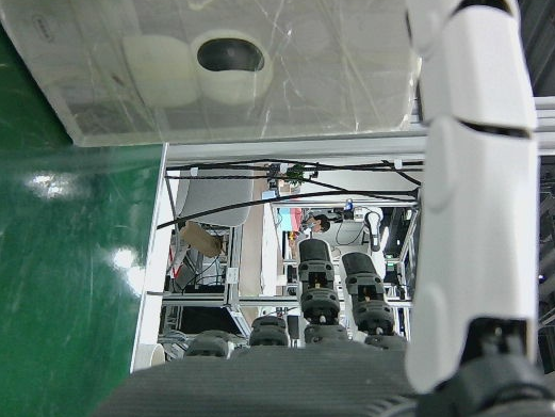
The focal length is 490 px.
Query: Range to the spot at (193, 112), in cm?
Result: 22.2
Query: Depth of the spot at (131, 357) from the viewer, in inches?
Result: 12.5
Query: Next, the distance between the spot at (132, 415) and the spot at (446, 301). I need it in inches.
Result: 2.6
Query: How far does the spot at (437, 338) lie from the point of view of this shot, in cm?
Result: 7.9
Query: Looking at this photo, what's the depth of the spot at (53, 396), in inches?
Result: 8.6
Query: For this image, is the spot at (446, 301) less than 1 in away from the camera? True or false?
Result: False
